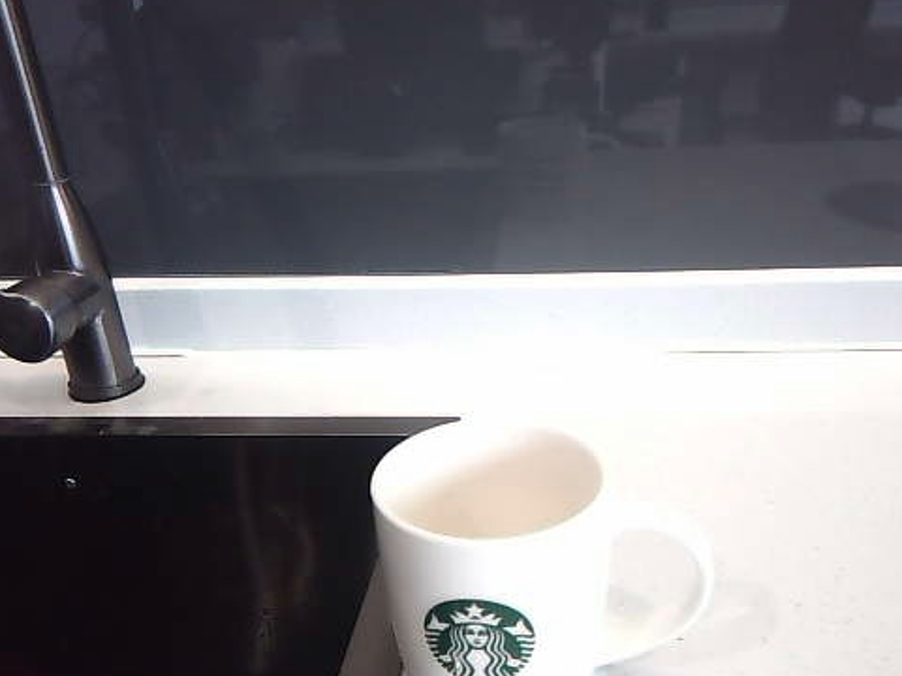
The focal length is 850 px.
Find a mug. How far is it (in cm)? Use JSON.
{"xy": [500, 521], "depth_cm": 35.0}
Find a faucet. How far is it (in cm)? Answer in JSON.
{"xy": [62, 308], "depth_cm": 51.7}
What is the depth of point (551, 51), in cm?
55.4
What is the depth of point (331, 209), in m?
0.610
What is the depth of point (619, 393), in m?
0.560
